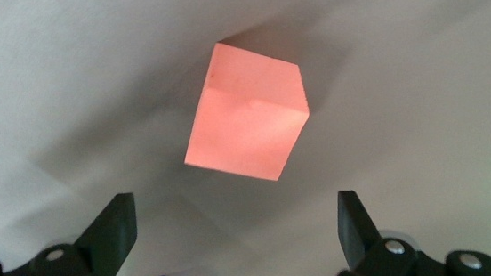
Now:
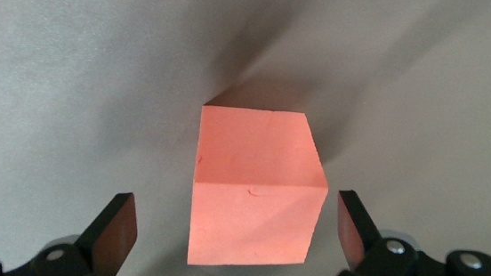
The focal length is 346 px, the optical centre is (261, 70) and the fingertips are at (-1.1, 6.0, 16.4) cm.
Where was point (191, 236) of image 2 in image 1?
[192, 137]
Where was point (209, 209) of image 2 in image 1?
[211, 114]
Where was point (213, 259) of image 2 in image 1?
[205, 162]
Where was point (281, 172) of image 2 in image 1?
[274, 95]
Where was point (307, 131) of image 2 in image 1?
[298, 76]
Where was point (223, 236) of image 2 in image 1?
[218, 142]
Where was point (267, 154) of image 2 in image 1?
[264, 83]
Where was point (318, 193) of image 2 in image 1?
[300, 116]
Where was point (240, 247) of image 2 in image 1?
[230, 155]
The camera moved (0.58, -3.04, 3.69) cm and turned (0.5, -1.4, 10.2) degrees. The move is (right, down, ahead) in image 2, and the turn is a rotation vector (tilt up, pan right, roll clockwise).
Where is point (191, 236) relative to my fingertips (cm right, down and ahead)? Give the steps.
Match in image 1: (192, 137)
Lens distortion: small
Corrected for the turn = (192, 137) rotated by (-0.5, 1.4, -10.2) degrees = (214, 150)
Parallax in y = 150 − 236 = -86 px
Pixels from centre = 150 − 70 = 80 px
Depth = (focal length × move down − pixels from centre × move ahead) ÷ parallax = (346 × (-3.04) − 80 × 3.69) ÷ (-86) = (-1051.84 − 295.2) ÷ (-86) = -1347.04 ÷ (-86) = 15.7 cm
Right of the camera = (x − centre x) × depth ÷ focal length = (191 − 261) × 15.7 ÷ 346 = -3.2 cm
Down from the camera = (y − centre y) × depth ÷ focal length = (236 − 70) × 15.7 ÷ 346 = 7.5 cm
From the fingertips = (right, down, depth) − fingertips = (-3.2, 7.5, 15.7) − (-1.1, 6.0, 16.4) = (-2.1, 1.5, -0.7) cm
Between the fingers? maybe
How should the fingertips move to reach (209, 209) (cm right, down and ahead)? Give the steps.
Match in image 1: (211, 114)
Lens distortion: small
Corrected for the turn = (211, 114) rotated by (-0.5, 1.4, -10.2) degrees = (228, 124)
Parallax in y = 124 − 209 = -85 px
Pixels from centre = 124 − 70 = 54 px
Depth = (focal length × move down − pixels from centre × move ahead) ÷ parallax = (346 × (-3.04) − 54 × 3.69) ÷ (-85) = (-1051.84 − 199.26) ÷ (-85) = -1251.1 ÷ (-85) = 14.7 cm
Right of the camera = (x − centre x) × depth ÷ focal length = (209 − 261) × 14.7 ÷ 346 = -2.2 cm
Down from the camera = (y − centre y) × depth ÷ focal length = (209 − 70) × 14.7 ÷ 346 = 5.9 cm
From the fingertips = (right, down, depth) − fingertips = (-2.2, 5.9, 14.7) − (-1.1, 6.0, 16.4) = (-1.1, -0.1, -1.7) cm
Between the fingers? yes
